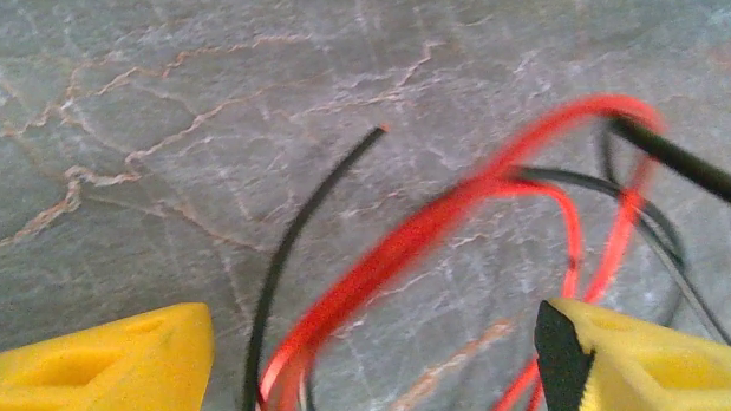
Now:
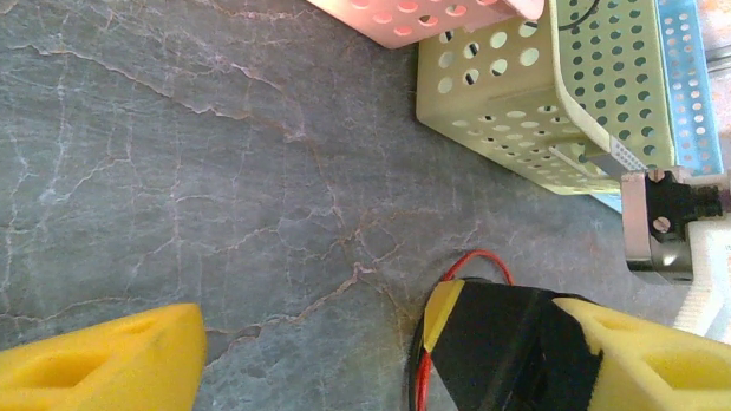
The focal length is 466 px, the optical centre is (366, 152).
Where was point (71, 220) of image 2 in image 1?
out of view
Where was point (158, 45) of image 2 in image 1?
out of view
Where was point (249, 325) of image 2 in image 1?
out of view
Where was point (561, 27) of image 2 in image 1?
out of view
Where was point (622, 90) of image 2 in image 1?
out of view
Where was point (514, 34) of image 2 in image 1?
out of view
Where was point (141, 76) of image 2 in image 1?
out of view
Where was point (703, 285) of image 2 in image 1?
moved
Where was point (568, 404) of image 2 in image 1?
on the gripper
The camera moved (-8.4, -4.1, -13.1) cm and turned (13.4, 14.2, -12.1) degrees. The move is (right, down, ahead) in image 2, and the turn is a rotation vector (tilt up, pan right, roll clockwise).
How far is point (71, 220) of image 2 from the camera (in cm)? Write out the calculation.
In image 1: out of view, so can't triangulate
Estimated depth ≈ 13.5 cm
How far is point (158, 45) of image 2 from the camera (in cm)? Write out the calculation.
In image 1: out of view, so can't triangulate
Estimated depth ≈ 16.2 cm
